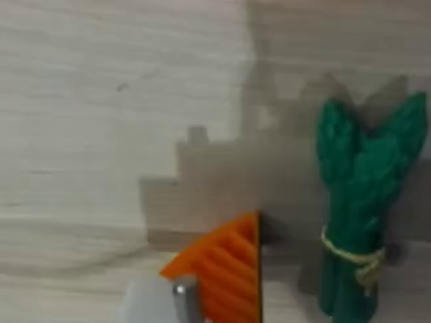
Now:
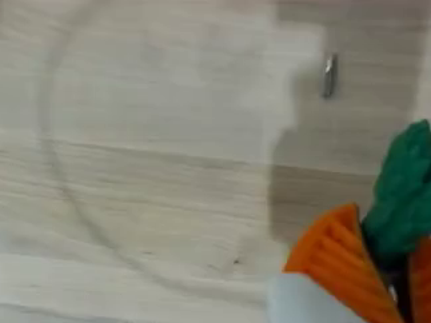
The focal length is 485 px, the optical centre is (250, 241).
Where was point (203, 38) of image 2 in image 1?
out of view
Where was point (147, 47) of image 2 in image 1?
out of view
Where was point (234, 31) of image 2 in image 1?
out of view
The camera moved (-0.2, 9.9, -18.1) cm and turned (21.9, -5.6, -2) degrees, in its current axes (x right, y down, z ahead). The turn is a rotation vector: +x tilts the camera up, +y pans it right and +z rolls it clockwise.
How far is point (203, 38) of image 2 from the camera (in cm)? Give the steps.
Match in image 1: out of view, so can't triangulate
Estimated depth ≈ 33.1 cm
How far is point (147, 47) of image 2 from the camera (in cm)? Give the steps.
Match in image 1: out of view, so can't triangulate
Estimated depth ≈ 33.3 cm
